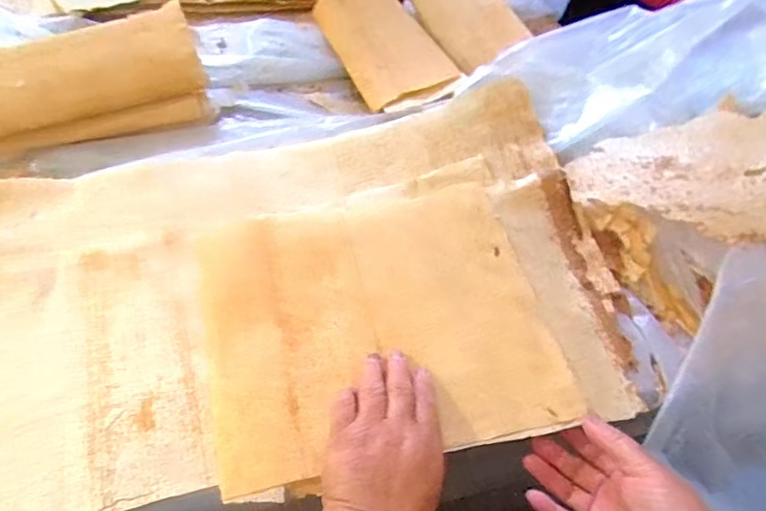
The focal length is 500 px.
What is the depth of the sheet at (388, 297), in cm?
45.7
